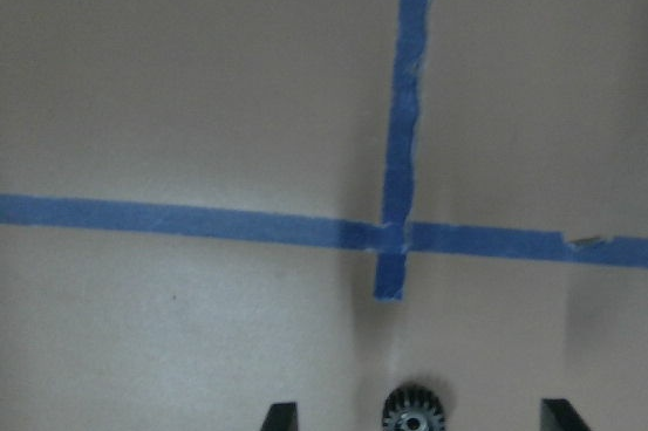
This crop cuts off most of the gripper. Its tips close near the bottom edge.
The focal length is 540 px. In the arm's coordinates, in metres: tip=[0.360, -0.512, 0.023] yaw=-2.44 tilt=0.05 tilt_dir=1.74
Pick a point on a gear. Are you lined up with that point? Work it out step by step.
Gear: at (413, 410)
Going straight down, the gripper lands at: (413, 383)
Offset right in the image ~ 0.000 m
Offset up in the image ~ -0.008 m
Image right, in the arm's axes = (cos(yaw), sin(yaw)) = (cos(-2.44), sin(-2.44)) = (-0.764, -0.645)
Image up, in the arm's axes = (-sin(yaw), cos(yaw)) = (0.645, -0.764)
Move = offset right * image right + offset up * image up = 0.000 * (-0.764, -0.645) + (-0.008) * (0.645, -0.764) = (-0.005, 0.006) m
Goal = tip + move = (0.360, -0.512) + (-0.005, 0.006) = (0.355, -0.506) m
Length of the move = sqrt((-0.005)**2 + 0.006**2) = 0.008 m
Lined up (within 0.02 m)? 0.008 < 0.02, so yes
